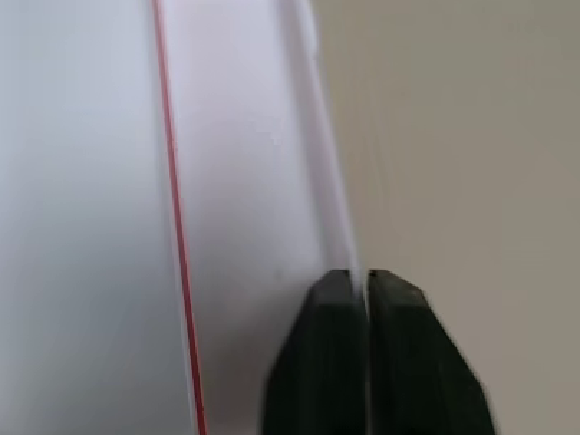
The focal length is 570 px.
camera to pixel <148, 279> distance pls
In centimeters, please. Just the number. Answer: 12.2
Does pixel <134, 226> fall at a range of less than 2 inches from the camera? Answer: no
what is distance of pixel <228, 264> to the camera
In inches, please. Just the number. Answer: 5.1
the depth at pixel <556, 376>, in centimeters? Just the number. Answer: 12.6
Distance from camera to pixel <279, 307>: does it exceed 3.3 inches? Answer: yes
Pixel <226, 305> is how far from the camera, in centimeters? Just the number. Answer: 12.6
